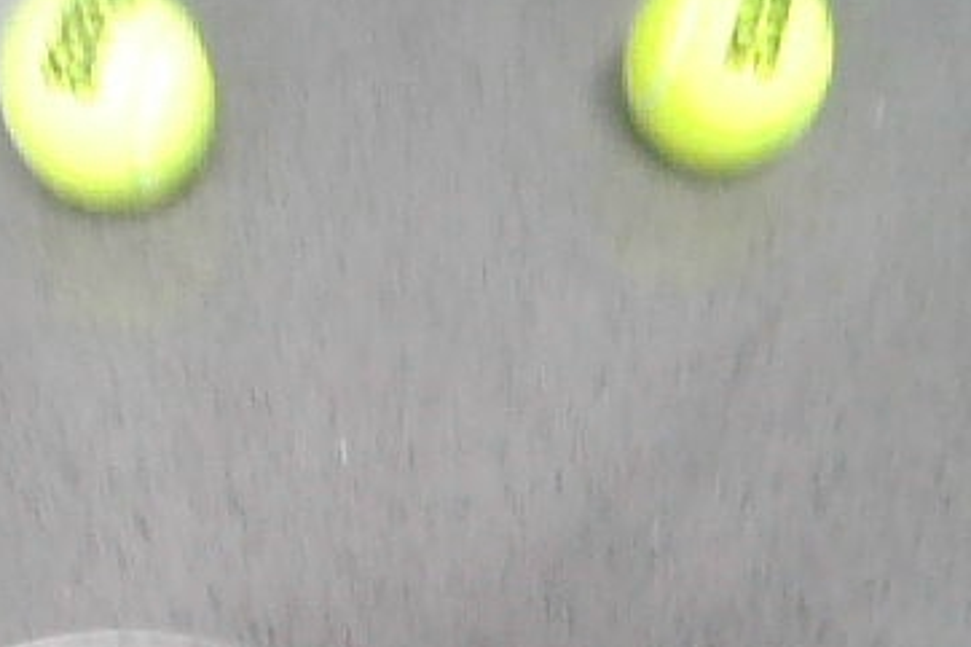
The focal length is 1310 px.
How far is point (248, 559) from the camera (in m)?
0.382
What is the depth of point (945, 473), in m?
0.407
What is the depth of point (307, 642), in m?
0.369
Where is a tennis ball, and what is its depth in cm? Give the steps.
Pixel: (730, 46)
Endpoints: (637, 18), (824, 93)
Size in the image = √((824 − 637)² + (93 − 18)²) = 201 px
True size ≈ 6.5 cm
Distance = focal length × true size ÷ size in the image = 1310 × 6.5 ÷ 201 = 42.4 cm
